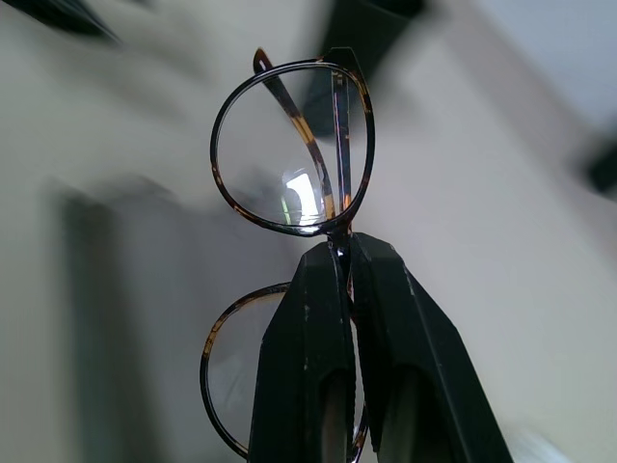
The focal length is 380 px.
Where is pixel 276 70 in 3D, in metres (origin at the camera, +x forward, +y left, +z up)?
(0.113, 0.008, 0.048)

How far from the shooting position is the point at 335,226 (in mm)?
101

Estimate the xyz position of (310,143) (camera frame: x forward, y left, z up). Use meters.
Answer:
(0.115, -0.002, 0.026)

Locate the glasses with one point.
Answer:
(290, 145)

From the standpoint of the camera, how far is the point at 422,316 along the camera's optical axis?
66mm

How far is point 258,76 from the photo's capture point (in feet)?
0.38

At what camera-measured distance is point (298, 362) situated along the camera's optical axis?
0.199ft

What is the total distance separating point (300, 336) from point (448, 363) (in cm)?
2.4

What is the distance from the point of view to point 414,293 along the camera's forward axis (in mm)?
70

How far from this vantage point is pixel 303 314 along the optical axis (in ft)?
0.22

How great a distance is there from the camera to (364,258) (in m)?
0.08

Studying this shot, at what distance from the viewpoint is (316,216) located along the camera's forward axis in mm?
108
